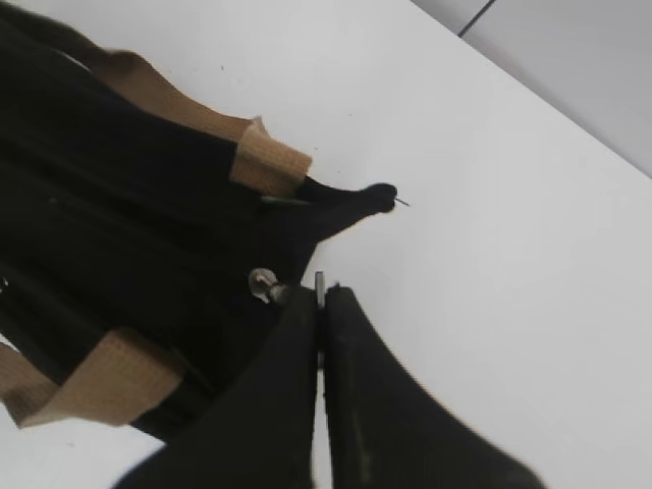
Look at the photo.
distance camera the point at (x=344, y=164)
38.7 centimeters.

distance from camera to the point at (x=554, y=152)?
43.6 centimeters.

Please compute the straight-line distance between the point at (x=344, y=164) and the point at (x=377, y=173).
2.7 centimeters.

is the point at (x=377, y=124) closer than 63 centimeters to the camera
Yes.

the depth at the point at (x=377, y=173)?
39.2 centimeters.

